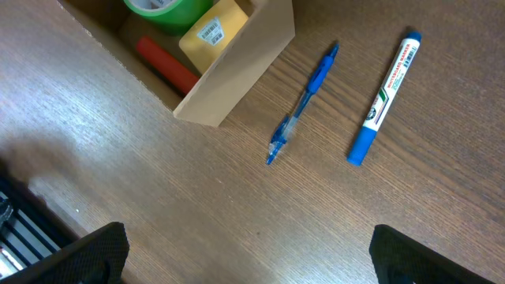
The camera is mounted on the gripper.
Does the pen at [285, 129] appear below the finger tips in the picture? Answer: no
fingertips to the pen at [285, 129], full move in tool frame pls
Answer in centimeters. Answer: right 3.6 cm; down 3.1 cm; forward 18.2 cm
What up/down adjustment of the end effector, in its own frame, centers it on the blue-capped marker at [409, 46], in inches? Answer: up 2.1 in
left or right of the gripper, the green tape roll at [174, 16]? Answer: left
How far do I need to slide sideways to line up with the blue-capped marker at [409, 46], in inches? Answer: right 5.9 in
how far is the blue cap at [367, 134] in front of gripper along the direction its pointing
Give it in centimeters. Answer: 15.9 cm
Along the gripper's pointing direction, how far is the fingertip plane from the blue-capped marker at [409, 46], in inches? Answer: 7.4 in
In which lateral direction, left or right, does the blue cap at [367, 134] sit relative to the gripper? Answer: right
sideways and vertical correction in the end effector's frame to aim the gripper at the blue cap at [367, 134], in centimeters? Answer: right 11.4 cm; down 2.7 cm
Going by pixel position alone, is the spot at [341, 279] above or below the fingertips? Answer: below
